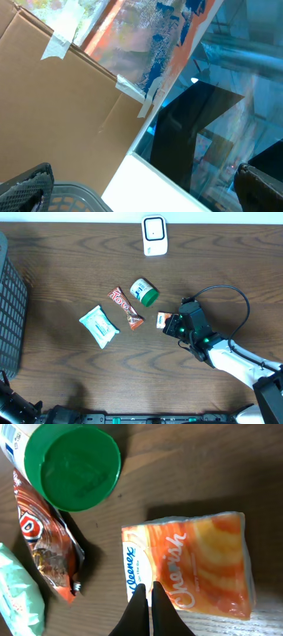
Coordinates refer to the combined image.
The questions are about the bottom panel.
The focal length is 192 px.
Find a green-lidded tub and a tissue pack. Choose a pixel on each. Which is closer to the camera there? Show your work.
Green-lidded tub: pixel (72, 465), depth ≈ 12.9 cm
Tissue pack: pixel (194, 565), depth ≈ 9.9 cm
Compare the depths: 9.9 < 12.9
Answer: tissue pack
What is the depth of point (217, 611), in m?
0.095
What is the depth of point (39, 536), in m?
0.187
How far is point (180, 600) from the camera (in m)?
0.104
